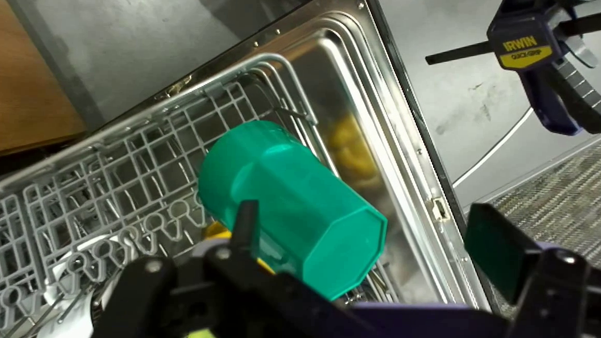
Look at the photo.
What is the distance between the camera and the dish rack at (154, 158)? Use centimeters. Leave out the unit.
27.7
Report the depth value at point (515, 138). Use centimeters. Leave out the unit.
115.9
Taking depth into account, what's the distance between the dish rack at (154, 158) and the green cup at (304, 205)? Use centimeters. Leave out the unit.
12.9
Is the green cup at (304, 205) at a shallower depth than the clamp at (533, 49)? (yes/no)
Yes
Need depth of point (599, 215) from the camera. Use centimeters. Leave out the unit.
126.9
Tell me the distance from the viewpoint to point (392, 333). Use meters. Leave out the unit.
0.082
